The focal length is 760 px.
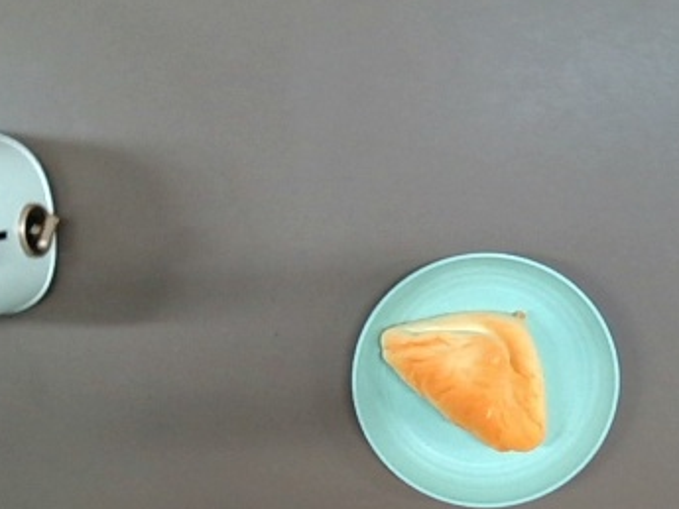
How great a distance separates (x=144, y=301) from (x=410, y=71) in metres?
0.270

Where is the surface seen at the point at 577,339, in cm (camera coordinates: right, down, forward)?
(17.8, 6.3, 54.9)

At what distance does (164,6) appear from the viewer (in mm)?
586

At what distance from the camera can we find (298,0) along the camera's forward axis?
0.569 metres

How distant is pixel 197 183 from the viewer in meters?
0.597

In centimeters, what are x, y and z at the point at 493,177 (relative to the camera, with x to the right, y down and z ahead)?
(11.4, -5.6, 55.8)

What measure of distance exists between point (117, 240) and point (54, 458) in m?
0.196

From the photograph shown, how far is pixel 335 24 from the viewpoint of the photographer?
1.858 ft

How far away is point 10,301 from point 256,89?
0.236m

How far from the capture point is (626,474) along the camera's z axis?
56.6 cm

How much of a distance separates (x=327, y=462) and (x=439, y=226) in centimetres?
21.1

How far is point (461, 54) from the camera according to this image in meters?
0.553

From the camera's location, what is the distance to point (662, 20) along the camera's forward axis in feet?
1.728

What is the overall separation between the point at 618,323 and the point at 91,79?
43.4 cm

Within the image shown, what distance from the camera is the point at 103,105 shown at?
1.977 ft

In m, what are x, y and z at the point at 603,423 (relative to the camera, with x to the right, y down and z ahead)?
(0.200, 0.128, 0.549)

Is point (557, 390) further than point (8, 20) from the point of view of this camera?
No

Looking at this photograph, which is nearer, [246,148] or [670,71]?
[670,71]

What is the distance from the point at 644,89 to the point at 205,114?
0.320 meters

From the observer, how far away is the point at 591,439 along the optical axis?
0.553 meters
